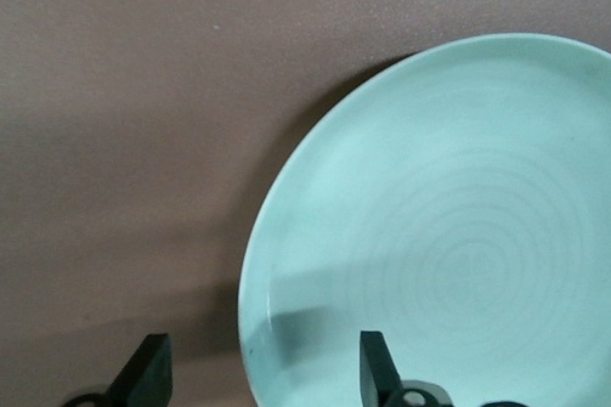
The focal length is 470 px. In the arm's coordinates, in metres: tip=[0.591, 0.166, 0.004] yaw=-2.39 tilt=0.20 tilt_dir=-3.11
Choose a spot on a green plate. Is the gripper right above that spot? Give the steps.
Green plate: at (479, 209)
Spot straight below the gripper: (264, 344)
Offset right in the picture ≈ 0.084 m
Offset up in the picture ≈ 0.043 m
Picture right, in the arm's axes = (cos(yaw), sin(yaw)) = (cos(-2.39), sin(-2.39)) = (-0.731, -0.683)
Picture up, in the arm's axes = (-sin(yaw), cos(yaw)) = (0.683, -0.731)
Move = offset right × picture right + offset up × picture up = 0.084 × (-0.731, -0.683) + 0.043 × (0.683, -0.731) = (-0.032, -0.089) m
Target = tip + move = (0.591, 0.166) + (-0.032, -0.089) = (0.559, 0.077) m
Length of the move = √((-0.032)² + (-0.089)²) = 0.095 m
Lined up (within 0.02 m)? 0.095 ≥ 0.02, so no
